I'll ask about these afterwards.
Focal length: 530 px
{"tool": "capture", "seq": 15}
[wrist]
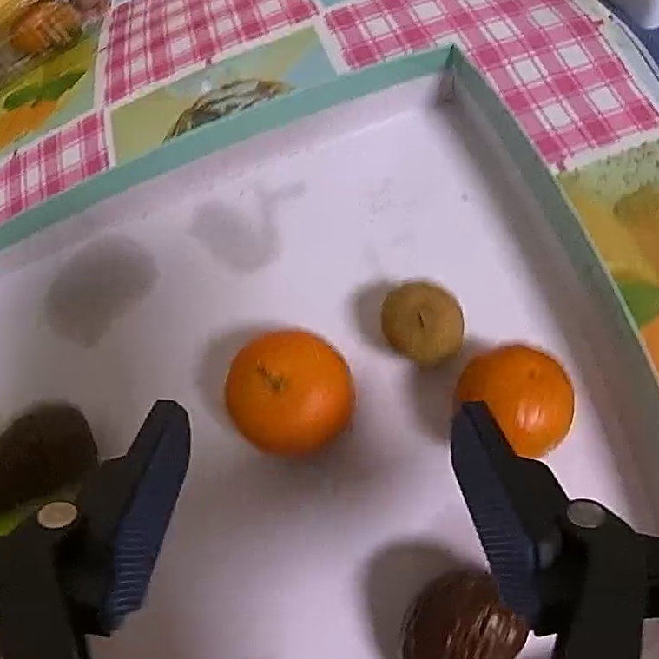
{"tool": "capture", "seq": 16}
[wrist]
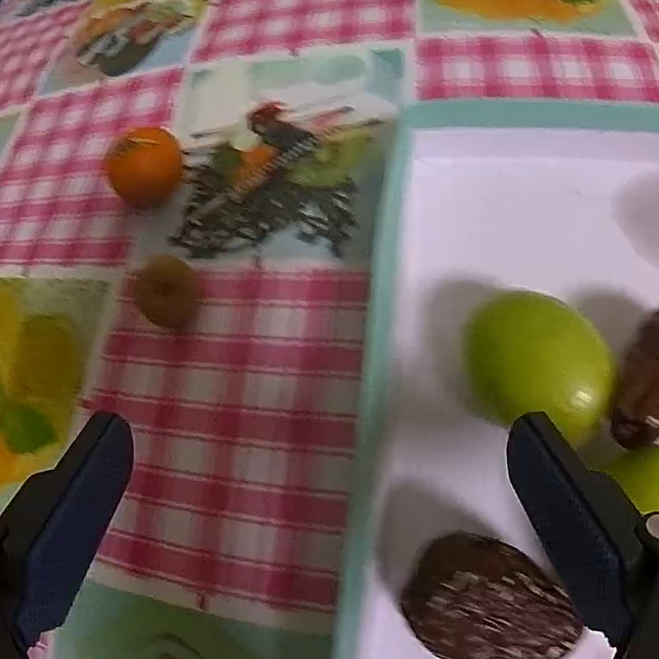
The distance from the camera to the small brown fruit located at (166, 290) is 19.1 cm.
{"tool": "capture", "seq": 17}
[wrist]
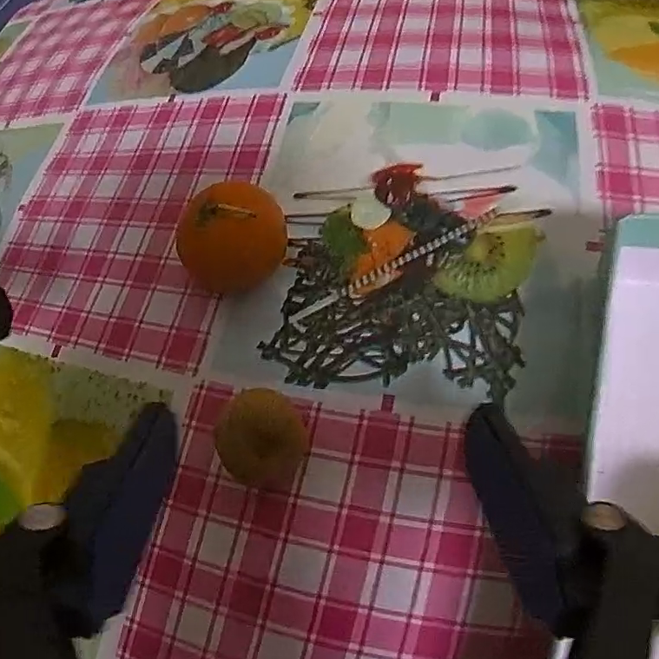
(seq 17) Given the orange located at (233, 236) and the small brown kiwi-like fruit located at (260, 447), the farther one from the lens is the orange.
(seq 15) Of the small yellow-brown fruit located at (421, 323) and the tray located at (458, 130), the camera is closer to the small yellow-brown fruit.
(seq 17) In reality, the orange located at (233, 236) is 3.6 cm wide.
